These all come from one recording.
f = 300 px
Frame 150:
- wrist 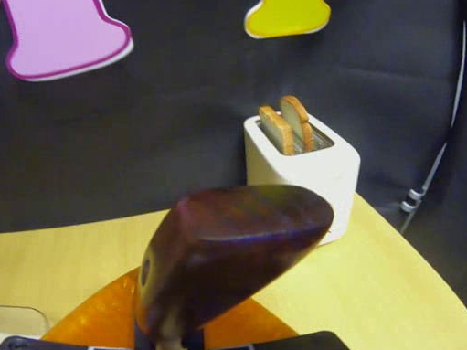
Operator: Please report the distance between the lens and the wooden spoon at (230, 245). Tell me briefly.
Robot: Approximately 5.4cm.
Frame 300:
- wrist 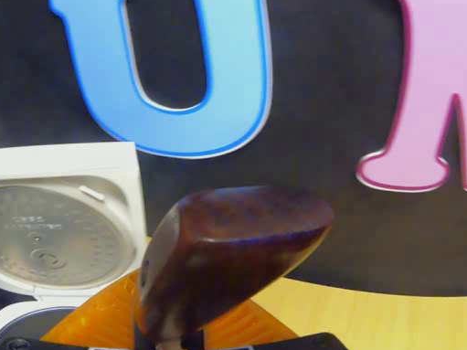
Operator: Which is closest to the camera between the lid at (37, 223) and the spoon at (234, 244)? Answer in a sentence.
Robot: The spoon is nearer.
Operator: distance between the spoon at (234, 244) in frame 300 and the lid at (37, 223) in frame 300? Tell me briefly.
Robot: Approximately 25.9cm.
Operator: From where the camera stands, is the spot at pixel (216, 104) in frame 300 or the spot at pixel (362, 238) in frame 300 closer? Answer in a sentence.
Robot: That's the spot at pixel (216, 104) in frame 300.
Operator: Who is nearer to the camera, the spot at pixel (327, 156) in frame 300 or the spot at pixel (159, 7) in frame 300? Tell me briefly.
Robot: Closer: the spot at pixel (159, 7) in frame 300
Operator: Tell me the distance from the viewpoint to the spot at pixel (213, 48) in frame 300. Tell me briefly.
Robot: 28.0cm.
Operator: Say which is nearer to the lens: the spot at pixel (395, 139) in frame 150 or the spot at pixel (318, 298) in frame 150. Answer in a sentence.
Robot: It's the spot at pixel (318, 298) in frame 150.
